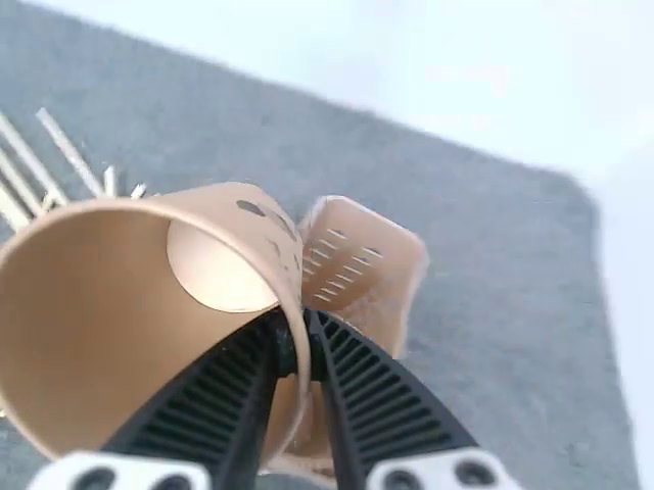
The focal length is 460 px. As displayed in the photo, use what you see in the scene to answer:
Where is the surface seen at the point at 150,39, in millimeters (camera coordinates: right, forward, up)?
(-176, 476, 205)

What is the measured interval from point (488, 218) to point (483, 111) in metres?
0.119

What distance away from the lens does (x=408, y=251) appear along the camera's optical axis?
28.8 cm

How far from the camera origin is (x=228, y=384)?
0.100 meters

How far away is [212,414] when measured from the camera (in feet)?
0.299

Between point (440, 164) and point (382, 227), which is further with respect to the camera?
point (440, 164)

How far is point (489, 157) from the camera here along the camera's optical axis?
561 mm

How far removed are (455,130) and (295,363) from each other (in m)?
0.477

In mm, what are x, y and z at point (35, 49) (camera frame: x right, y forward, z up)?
(-265, 428, 176)

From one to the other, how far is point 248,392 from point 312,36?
0.420 m

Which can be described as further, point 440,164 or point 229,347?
point 440,164

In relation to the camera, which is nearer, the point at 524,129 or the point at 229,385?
the point at 229,385

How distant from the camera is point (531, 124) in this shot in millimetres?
521

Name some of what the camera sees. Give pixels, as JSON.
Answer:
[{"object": "paper cup", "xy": [97, 327]}]

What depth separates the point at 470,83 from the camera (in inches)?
19.00

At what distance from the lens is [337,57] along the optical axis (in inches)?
18.50

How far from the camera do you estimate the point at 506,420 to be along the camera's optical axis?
1.417ft
